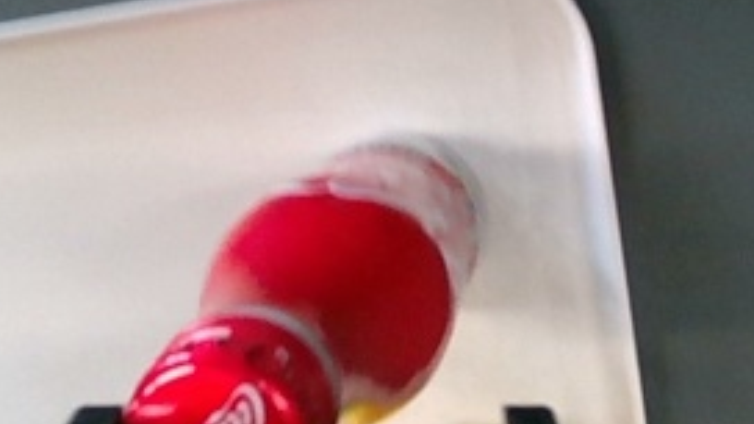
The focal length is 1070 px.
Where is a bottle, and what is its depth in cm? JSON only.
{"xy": [334, 289], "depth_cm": 19.3}
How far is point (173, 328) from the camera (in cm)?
35.2
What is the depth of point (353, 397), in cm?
18.9
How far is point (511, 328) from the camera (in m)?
0.333
